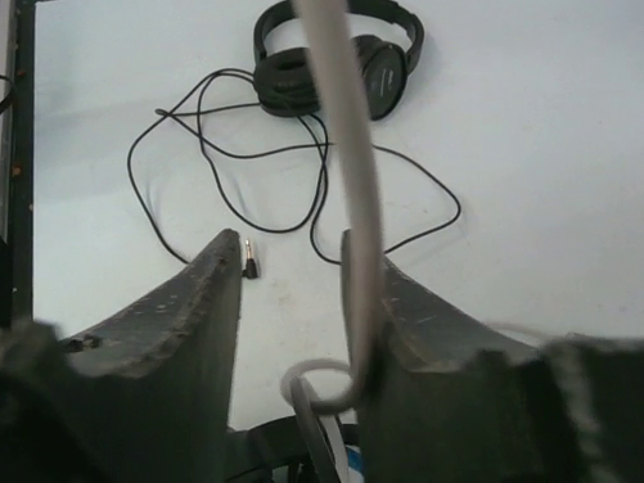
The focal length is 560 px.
**How far ahead of your fingertips is the small thin black headphones, counting only the way the gripper faces? No need to be exact.**
10 inches or so.

